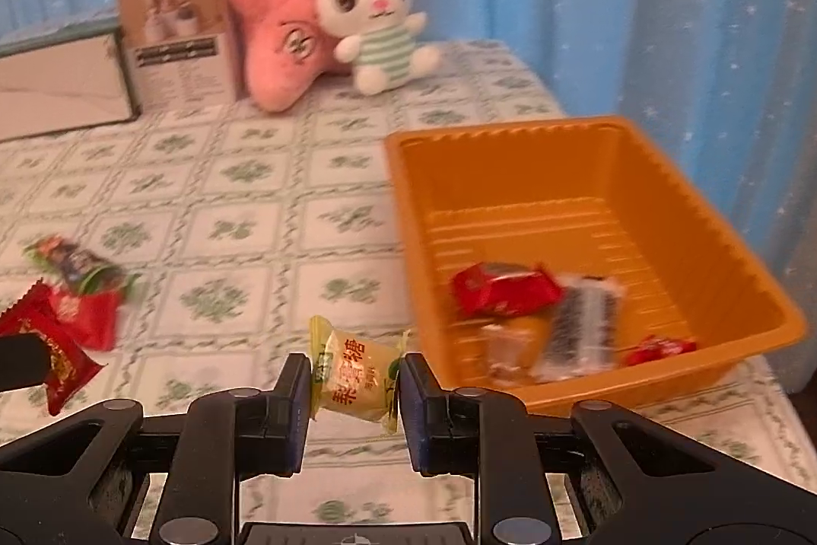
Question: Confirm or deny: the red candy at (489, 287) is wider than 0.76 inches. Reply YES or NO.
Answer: YES

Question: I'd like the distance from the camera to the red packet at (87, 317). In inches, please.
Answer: ~14.5 inches

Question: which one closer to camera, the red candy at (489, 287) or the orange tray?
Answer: the red candy

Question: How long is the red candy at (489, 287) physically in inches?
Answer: ~2.8 inches

